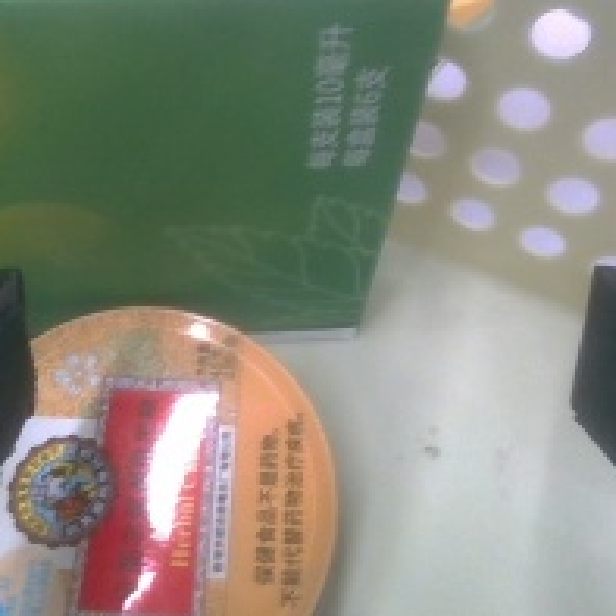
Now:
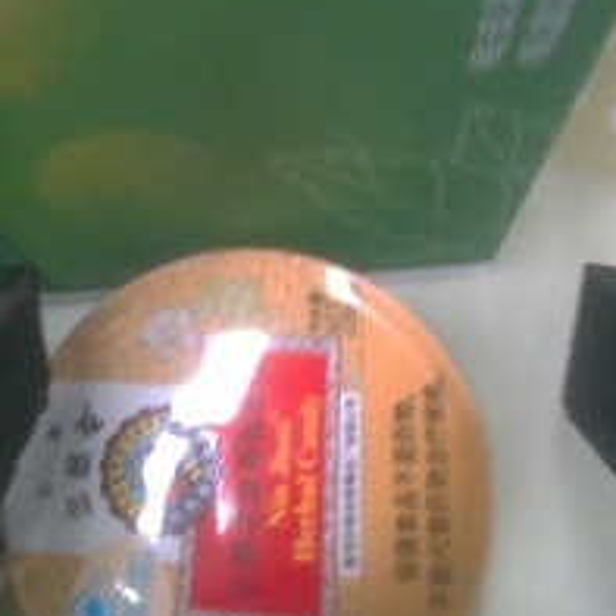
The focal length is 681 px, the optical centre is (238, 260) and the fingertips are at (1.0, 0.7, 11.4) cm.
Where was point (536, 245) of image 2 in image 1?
[395, 314]
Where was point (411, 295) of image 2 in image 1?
[290, 354]
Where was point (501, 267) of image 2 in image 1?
[365, 331]
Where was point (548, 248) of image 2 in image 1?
[406, 316]
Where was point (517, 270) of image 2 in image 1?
[379, 334]
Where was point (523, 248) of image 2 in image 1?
[384, 316]
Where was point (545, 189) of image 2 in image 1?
[399, 267]
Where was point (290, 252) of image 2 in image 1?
[183, 311]
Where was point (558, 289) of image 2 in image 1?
[413, 350]
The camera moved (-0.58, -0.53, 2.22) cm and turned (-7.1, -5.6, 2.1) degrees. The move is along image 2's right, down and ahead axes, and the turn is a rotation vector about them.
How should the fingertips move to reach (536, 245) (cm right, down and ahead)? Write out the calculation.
Same point in image 1: (395, 314)
Lens distortion: small
With the camera's turn undone = (395, 314) rotated by (7.1, 5.6, -2.1) degrees = (467, 223)
Parallax in x = 467 - 536 = -69 px
Pixels from centre = 467 - 238 = 229 px
Depth = (focal length * move right - pixels from centre * move ahead) / parallax = (681 * (-0.58) - 229 * 2.22) / (-69) = (-394.98 - 508.38) / (-69) = -903.36 / (-69) = 13.1 cm
Right of the camera = (x - centre x) * depth / focal length = (536 - 238) * 13.1 / 681 = 5.7 cm
Down from the camera = (y - centre y) * depth / focal length = (245 - 260) * 13.1 / 681 = -0.3 cm
Offset = (right, down, depth) - fingertips = (5.7, -0.3, 13.1) - (1.0, 0.7, 11.4) = (4.7, -1.0, 1.7) cm
Would closing now pinch that exact spot? no
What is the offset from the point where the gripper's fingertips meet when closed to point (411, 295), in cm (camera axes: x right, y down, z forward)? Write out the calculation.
Same point in image 1: (290, 354)
Lens distortion: small
With the camera's turn undone = (290, 354) rotated by (7.1, 5.6, -2.1) degrees = (359, 266)
Parallax in x = 359 - 411 = -52 px
Pixels from centre = 359 - 238 = 121 px
Depth = (focal length * move right - pixels from centre * move ahead) / parallax = (681 * (-0.58) - 121 * 2.22) / (-52) = (-394.98 - 268.62) / (-52) = -663.6 / (-52) = 12.8 cm
Right of the camera = (x - centre x) * depth / focal length = (411 - 238) * 12.8 / 681 = 3.3 cm
Down from the camera = (y - centre y) * depth / focal length = (295 - 260) * 12.8 / 681 = 0.7 cm
Offset = (right, down, depth) - fingertips = (3.3, 0.7, 12.8) - (1.0, 0.7, 11.4) = (2.3, 0.0, 1.4) cm
Would closing now pinch that exact spot? maybe
